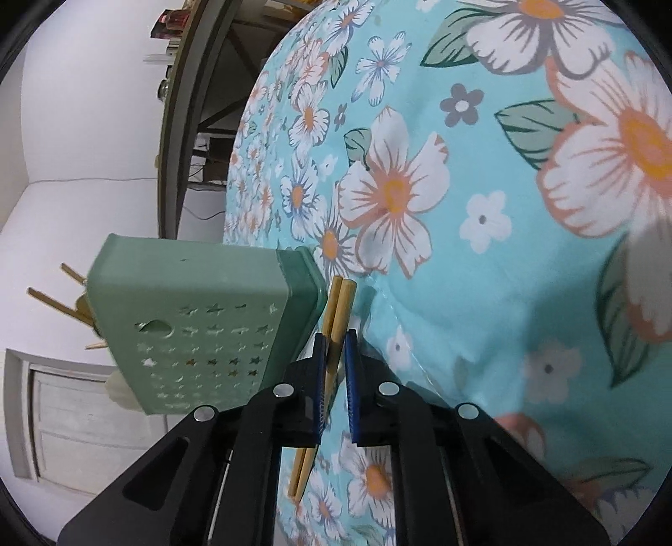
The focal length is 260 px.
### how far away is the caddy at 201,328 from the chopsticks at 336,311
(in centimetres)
8.4 cm.

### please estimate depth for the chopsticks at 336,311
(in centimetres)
11.8 cm.

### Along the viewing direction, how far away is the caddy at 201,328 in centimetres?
13.8 cm.

